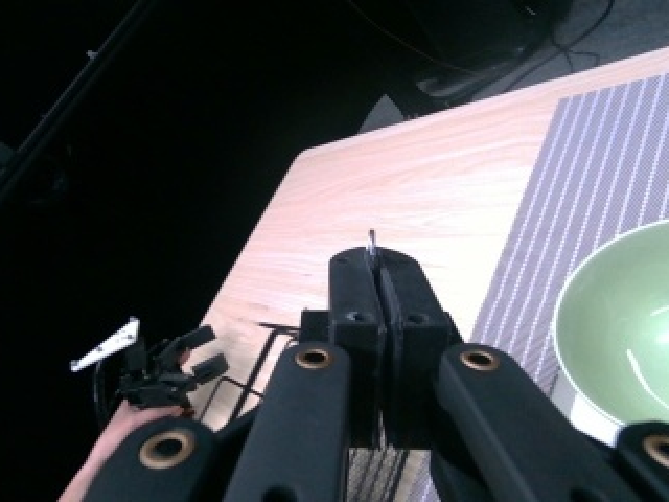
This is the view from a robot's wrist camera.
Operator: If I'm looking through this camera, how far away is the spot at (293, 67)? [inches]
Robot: 59.9 in
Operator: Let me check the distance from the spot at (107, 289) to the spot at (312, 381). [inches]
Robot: 49.4 in
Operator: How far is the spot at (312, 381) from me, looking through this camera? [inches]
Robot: 2.5 in
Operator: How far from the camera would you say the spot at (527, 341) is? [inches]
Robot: 13.5 in
